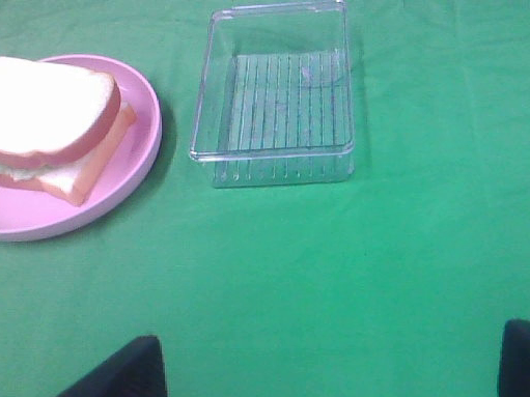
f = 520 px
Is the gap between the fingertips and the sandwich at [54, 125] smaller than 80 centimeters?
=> Yep.
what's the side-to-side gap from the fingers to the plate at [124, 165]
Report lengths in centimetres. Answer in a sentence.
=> It comes to 16.3 centimeters to the left.
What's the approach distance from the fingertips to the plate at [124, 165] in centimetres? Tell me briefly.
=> 34.0 centimeters in the pointing direction.
